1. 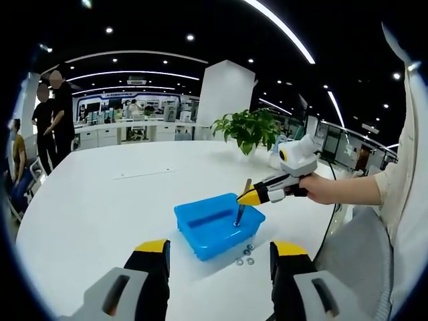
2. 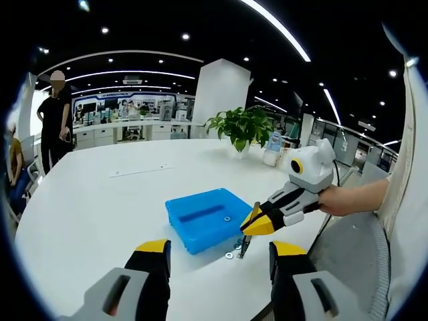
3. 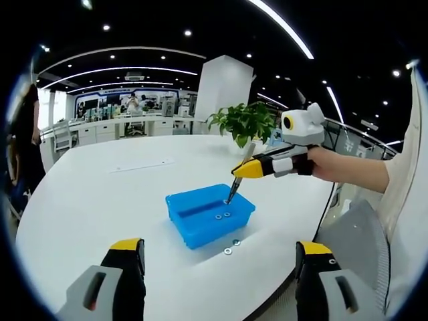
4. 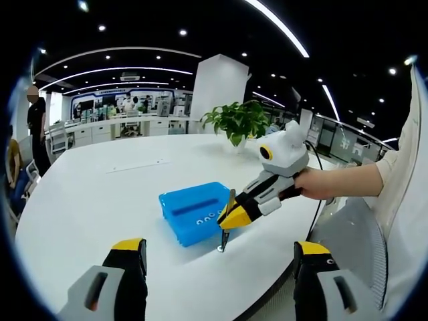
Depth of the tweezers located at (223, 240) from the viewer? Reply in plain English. Relative to the camera, the tweezers located at (223, 240) sit at a depth of 0.228 meters.
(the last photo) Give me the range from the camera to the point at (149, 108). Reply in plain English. The point at (149, 108) is at a depth of 4.615 meters.
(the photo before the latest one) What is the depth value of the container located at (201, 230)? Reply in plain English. The distance between the camera and the container located at (201, 230) comes out to 0.217 meters.
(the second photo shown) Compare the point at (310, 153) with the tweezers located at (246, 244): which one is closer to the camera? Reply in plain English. Between the tweezers located at (246, 244) and the point at (310, 153), the nearer to the camera turns out to be the point at (310, 153).
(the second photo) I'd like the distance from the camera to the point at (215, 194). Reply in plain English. The distance between the lens and the point at (215, 194) is 0.359 meters.
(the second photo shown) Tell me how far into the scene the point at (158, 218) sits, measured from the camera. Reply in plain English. Along the camera's viewing axis, the point at (158, 218) is 0.296 meters out.
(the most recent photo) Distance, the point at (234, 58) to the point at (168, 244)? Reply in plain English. The Euclidean distance from the point at (234, 58) to the point at (168, 244) measures 3.528 meters.
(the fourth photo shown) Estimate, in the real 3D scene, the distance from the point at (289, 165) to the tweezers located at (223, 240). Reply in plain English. Measured point to point, the point at (289, 165) and the tweezers located at (223, 240) are 0.164 meters apart.
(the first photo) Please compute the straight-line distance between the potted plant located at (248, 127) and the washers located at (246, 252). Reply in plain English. Straight-line distance, the potted plant located at (248, 127) to the washers located at (246, 252): 0.579 meters.
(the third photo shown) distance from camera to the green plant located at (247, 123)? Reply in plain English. The green plant located at (247, 123) lies at roughly 0.693 meters from the camera.
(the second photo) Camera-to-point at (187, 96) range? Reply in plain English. The estimated depth of the point at (187, 96) from the camera is 4.950 meters.
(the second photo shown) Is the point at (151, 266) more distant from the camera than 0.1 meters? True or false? false
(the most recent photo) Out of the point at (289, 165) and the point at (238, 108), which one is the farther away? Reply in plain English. Of the two, the point at (289, 165) and the point at (238, 108), the farther is the point at (238, 108).
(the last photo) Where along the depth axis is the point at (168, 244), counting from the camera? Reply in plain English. Looking through the camera, the point at (168, 244) is about 0.230 meters away.
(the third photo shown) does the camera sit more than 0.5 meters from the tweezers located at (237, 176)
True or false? false
